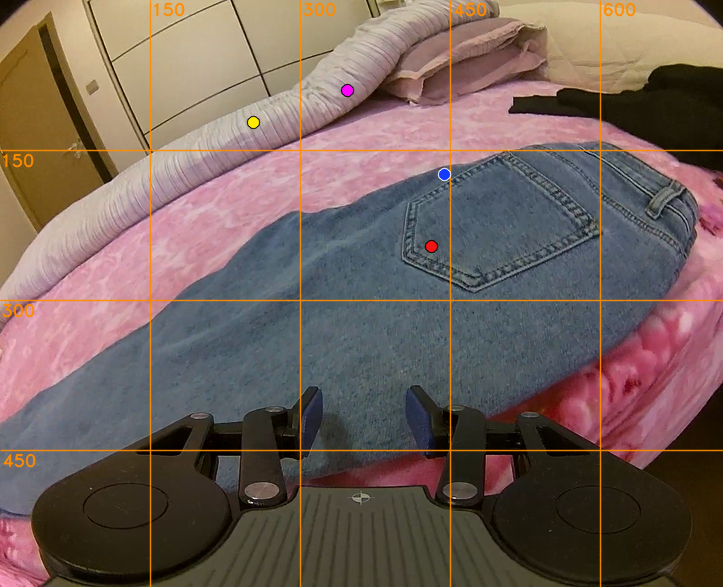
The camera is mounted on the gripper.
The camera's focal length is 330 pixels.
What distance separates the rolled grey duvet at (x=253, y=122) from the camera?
0.707 m
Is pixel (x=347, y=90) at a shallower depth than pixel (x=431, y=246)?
no
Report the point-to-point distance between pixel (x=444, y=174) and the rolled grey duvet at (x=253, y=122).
0.654 m
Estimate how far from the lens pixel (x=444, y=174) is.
0.268 m
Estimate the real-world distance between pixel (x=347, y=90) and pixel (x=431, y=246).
0.720 m
